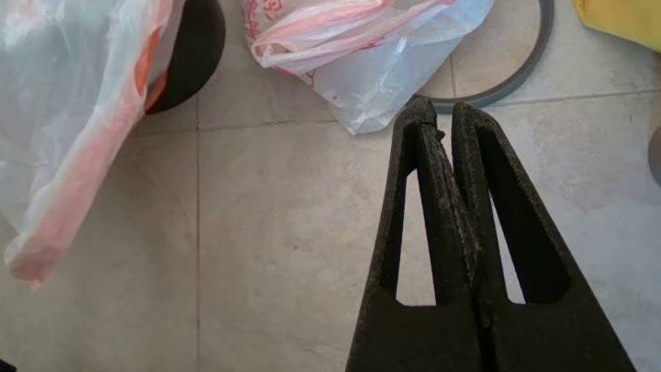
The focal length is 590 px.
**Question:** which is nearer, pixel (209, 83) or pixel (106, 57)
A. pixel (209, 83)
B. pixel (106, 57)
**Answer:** B.

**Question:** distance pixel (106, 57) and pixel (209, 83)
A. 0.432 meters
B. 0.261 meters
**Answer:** B.

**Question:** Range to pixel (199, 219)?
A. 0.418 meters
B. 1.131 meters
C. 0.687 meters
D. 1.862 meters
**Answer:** C.

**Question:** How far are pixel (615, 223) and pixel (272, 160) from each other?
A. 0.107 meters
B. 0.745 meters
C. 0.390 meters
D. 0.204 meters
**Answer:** C.

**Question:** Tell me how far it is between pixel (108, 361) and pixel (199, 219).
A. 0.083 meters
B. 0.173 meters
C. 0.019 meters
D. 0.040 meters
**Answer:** B.

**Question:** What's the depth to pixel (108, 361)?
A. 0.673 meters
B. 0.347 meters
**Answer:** A.

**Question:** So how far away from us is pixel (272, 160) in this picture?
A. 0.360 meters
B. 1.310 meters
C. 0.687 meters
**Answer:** C.

